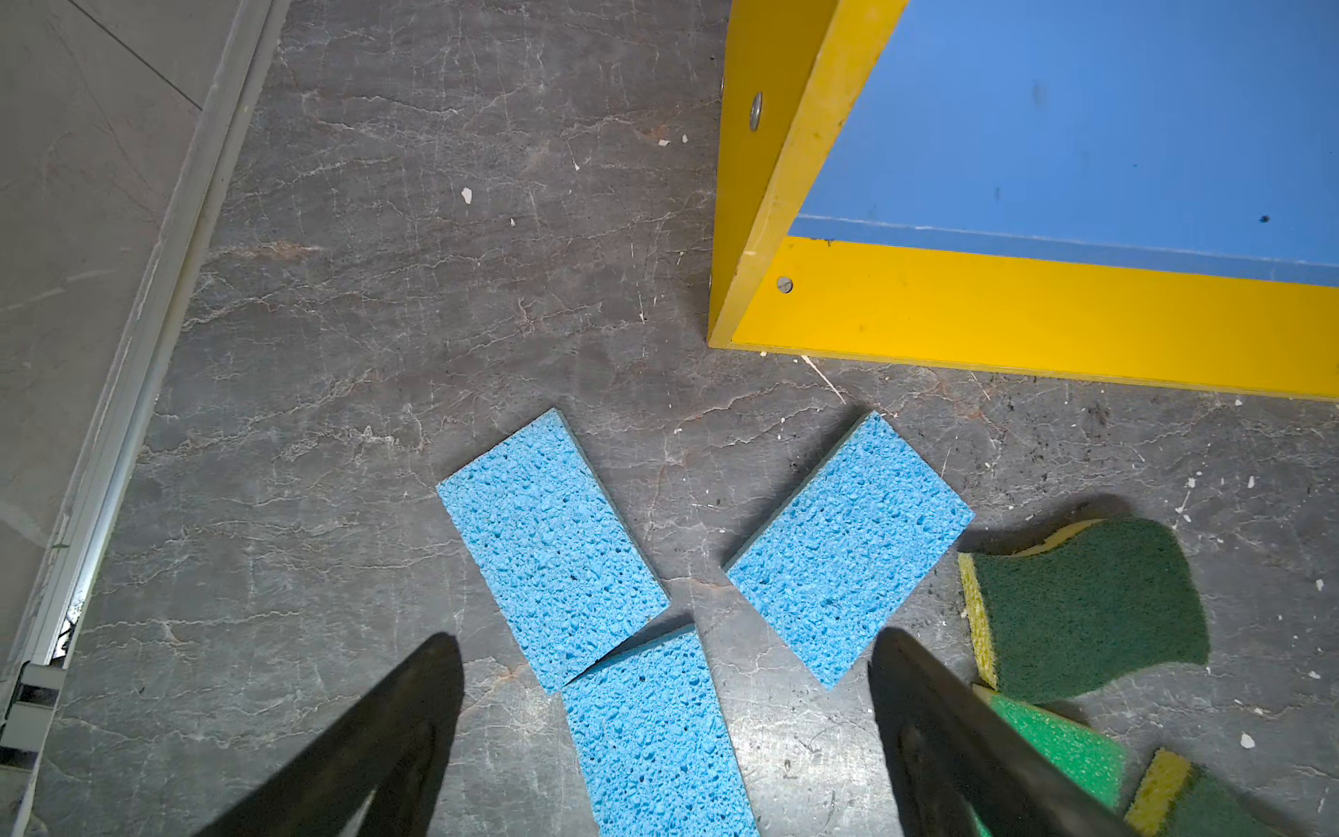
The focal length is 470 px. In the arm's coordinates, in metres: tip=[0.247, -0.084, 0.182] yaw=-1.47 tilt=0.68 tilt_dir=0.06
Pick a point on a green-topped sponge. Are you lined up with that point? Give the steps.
Green-topped sponge: at (1085, 608)
Where the gripper would land if lowered vertically: (658, 567)
Gap right in the image ~ 0.219 m
Gap up in the image ~ -0.018 m
Image right, in the arm's axes = (cos(yaw), sin(yaw)) = (cos(-1.47), sin(-1.47)) = (0.101, -0.995)
Image up, in the arm's axes = (-sin(yaw), cos(yaw)) = (0.995, 0.101)
Move = gap right * image right + gap up * image up = 0.219 * (0.101, -0.995) + (-0.018) * (0.995, 0.101) = (0.004, -0.220) m
Goal = tip + move = (0.247, -0.084) + (0.004, -0.220) = (0.251, -0.304) m
Length of the move = sqrt(0.004**2 + (-0.220)**2) = 0.220 m
Lined up (within 0.02 m)? 0.220 >= 0.02, so no
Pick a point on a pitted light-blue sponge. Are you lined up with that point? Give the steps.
Pitted light-blue sponge: at (848, 547)
Where the gripper would land if lowered vertically: (658, 567)
Gap right in the image ~ 0.102 m
Gap up in the image ~ 0.010 m
Image right, in the arm's axes = (cos(yaw), sin(yaw)) = (cos(-1.47), sin(-1.47)) = (0.101, -0.995)
Image up, in the arm's axes = (-sin(yaw), cos(yaw)) = (0.995, 0.101)
Move = gap right * image right + gap up * image up = 0.102 * (0.101, -0.995) + 0.010 * (0.995, 0.101) = (0.020, -0.100) m
Goal = tip + move = (0.247, -0.084) + (0.020, -0.100) = (0.267, -0.184) m
Length of the move = sqrt(0.020**2 + (-0.100)**2) = 0.102 m
Lined up (within 0.02 m)? 0.102 >= 0.02, so no
